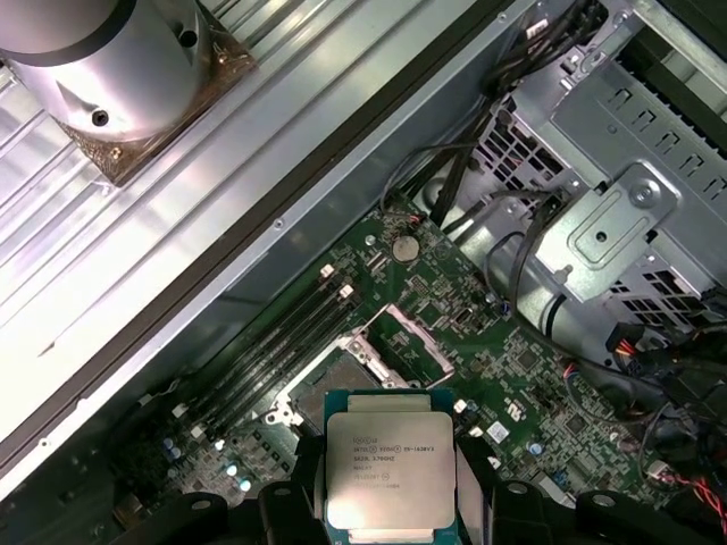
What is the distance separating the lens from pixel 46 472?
0.802 ft

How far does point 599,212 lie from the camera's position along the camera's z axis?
260 mm

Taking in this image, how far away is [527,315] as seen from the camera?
0.350 m

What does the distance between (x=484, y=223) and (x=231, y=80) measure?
0.242 meters

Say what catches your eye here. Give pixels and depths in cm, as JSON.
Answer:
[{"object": "silvery cpu cover", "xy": [424, 333], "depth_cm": 33.8}]

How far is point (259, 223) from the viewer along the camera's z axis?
0.196 m

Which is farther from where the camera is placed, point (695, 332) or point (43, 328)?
point (43, 328)

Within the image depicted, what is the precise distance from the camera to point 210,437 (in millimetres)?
319

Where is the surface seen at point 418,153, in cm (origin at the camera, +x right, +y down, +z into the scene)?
(4.0, -9.1, 33.0)

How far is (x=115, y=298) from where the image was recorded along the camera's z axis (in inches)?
14.70

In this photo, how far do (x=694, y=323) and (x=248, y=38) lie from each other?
405 mm

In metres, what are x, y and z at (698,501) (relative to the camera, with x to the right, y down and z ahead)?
(0.231, 0.154, 0.306)

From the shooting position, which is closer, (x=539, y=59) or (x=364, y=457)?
(x=364, y=457)

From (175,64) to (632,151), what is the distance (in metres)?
0.321

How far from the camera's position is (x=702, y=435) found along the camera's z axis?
0.282m

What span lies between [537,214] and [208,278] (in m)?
0.196

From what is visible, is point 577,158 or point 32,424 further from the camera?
point 577,158

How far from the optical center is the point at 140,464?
33.4 centimetres
